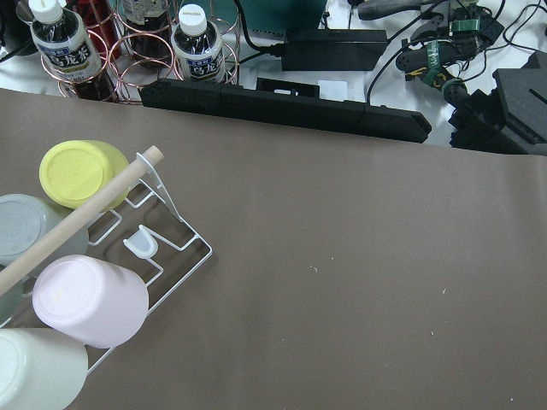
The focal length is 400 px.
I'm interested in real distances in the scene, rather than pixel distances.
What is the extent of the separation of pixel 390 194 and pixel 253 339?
0.26m

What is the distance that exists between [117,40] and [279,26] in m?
0.26

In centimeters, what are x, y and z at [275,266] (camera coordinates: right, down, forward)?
(0.2, 7.2, 48.6)

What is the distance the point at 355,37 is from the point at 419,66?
116mm

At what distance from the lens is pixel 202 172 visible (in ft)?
1.68

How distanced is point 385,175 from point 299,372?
0.900 ft

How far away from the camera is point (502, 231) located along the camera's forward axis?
20.87 inches

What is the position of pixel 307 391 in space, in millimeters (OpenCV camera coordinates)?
(38, 208, 448)

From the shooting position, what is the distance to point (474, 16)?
0.65 m

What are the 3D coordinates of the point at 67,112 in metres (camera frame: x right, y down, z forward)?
(-0.269, -0.124, 0.517)

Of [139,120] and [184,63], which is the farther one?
[139,120]

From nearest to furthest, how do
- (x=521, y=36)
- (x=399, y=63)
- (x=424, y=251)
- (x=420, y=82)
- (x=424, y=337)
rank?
(x=424, y=337) → (x=424, y=251) → (x=399, y=63) → (x=420, y=82) → (x=521, y=36)

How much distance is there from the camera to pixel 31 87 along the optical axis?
0.61m

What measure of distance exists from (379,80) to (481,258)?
1.157 feet

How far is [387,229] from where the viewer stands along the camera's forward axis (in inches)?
20.27

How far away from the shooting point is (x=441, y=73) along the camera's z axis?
671mm

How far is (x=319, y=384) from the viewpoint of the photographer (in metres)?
0.45

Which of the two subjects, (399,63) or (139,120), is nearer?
(139,120)

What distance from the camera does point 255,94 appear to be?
496 mm

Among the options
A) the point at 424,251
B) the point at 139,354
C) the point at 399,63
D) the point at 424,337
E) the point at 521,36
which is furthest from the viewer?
the point at 521,36

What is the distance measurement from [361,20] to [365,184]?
37.6 centimetres

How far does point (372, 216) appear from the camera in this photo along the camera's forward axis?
0.52 meters

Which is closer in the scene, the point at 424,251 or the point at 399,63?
the point at 424,251
